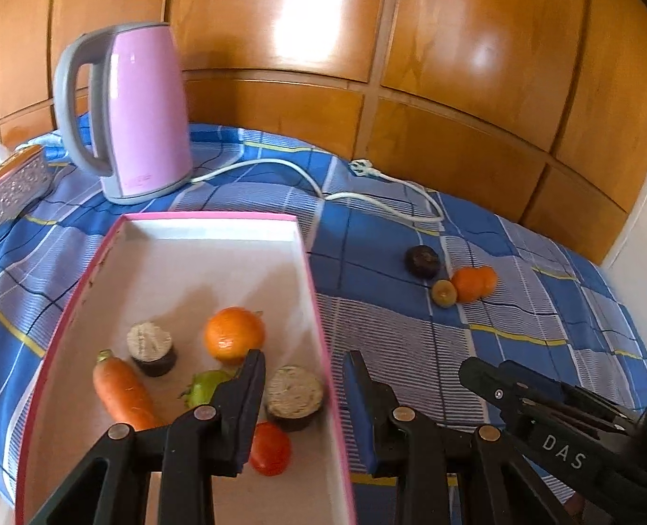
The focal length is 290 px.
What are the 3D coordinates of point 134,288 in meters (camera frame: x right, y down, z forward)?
(-0.163, 0.021, 0.213)

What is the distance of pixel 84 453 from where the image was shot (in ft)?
0.334

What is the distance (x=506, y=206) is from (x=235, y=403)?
0.626 metres

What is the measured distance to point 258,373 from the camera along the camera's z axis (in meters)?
0.099

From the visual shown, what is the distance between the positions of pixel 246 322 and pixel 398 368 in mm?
123

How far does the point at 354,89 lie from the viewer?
435mm

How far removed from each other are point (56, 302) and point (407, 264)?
1.195 feet

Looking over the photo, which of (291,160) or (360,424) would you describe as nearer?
(360,424)

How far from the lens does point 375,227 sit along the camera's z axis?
353mm

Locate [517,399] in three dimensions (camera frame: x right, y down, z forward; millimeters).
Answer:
(92, 61, 101)

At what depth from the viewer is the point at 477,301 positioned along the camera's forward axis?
0.300 m

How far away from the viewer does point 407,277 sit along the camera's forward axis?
305mm

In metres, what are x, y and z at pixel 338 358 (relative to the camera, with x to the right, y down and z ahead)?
(0.012, 0.071, 0.209)

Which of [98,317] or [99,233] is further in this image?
[99,233]

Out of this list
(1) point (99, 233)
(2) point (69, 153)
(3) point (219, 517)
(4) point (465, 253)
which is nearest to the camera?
(3) point (219, 517)

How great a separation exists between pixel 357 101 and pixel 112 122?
37.7 centimetres

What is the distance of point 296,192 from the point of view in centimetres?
35.5

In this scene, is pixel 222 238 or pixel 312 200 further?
pixel 312 200

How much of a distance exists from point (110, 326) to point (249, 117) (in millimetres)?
427

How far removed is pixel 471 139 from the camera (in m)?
0.450

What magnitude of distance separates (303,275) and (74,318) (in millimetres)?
191

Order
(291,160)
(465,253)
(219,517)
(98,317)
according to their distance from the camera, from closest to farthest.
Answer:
(219,517), (98,317), (465,253), (291,160)

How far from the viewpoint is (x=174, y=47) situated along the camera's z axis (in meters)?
0.257
